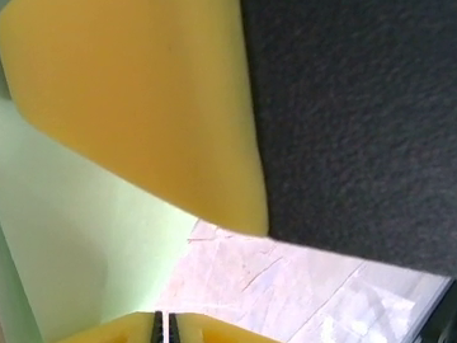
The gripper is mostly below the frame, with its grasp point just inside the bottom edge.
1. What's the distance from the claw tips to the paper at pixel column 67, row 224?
29 millimeters
